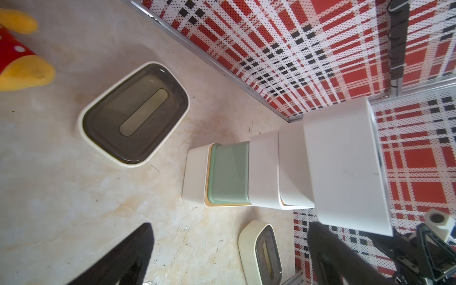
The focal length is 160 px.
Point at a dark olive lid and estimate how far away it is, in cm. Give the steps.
Position in the image: (129, 122)
Edges: (102, 149), (174, 77)
Span in the image = sqrt((174 - 102)**2 + (149 - 77)**2) = 102 px
Actual span ~ 18.7 cm
Depth = focal length * actual span / span in the image = 160 * 18.7 / 102 = 29.3 cm
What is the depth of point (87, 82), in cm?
29.9
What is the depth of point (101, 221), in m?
0.284
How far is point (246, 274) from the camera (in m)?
0.495
